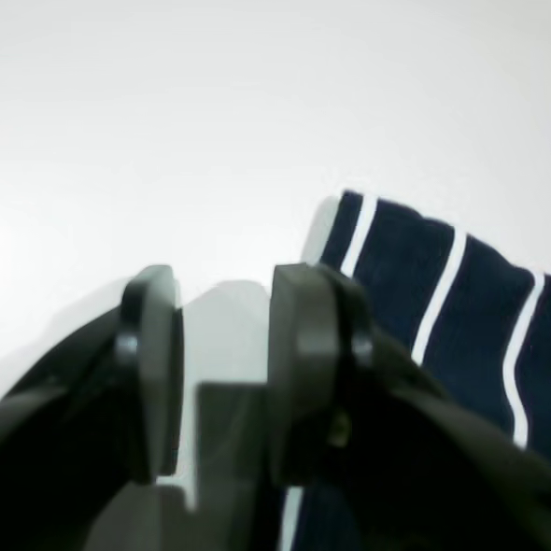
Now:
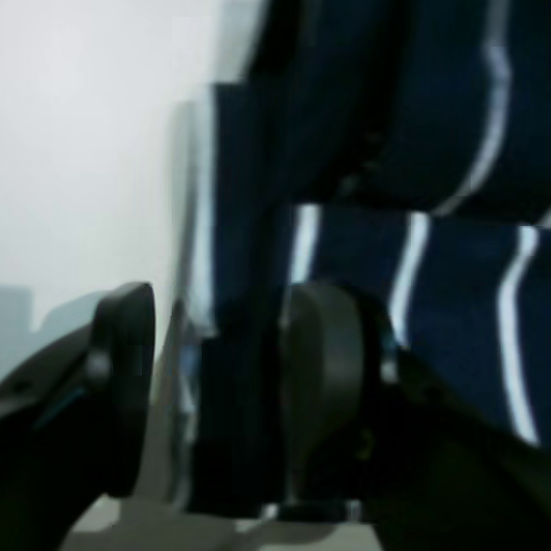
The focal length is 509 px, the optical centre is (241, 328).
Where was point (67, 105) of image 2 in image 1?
out of view
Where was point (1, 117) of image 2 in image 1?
out of view
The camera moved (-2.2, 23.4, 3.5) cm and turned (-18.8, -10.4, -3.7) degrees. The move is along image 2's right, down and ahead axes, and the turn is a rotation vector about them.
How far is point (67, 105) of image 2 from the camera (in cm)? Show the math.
Match in image 1: out of view, so can't triangulate
Estimated depth ≈ 13.1 cm
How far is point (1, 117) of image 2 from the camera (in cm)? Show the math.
Match in image 1: out of view, so can't triangulate
Estimated depth ≈ 12.9 cm
